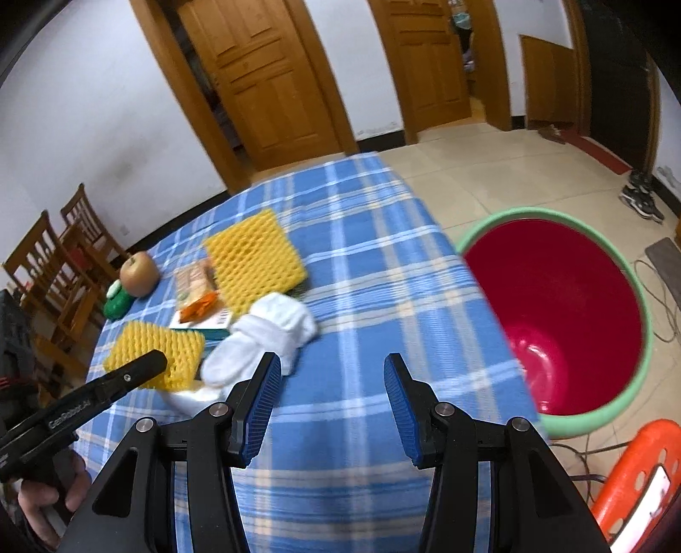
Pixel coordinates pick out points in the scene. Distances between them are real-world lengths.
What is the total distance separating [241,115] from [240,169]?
0.464m

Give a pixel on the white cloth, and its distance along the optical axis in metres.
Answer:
[273, 332], 0.180 metres

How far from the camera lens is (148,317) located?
0.301 m

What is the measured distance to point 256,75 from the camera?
137.4 cm

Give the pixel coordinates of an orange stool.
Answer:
[639, 468]

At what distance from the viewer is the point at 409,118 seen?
149.6 centimetres

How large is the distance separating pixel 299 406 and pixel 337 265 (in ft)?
0.437

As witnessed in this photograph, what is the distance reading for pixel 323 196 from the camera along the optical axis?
13.36 inches

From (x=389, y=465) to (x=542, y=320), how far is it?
36.4 cm

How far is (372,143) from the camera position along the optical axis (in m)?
1.624

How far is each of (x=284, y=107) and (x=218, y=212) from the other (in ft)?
5.598

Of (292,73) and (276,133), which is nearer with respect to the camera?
(292,73)

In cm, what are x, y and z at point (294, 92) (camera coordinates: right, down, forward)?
(-28.9, -142.2, 147.4)

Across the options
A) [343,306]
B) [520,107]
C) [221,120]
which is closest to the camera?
[343,306]

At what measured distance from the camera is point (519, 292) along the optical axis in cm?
31.4

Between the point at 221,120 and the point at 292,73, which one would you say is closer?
the point at 292,73

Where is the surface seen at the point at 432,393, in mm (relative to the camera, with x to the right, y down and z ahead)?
(35, 37, 86)

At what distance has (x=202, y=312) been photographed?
22.2 cm

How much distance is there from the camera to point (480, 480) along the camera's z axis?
106 millimetres
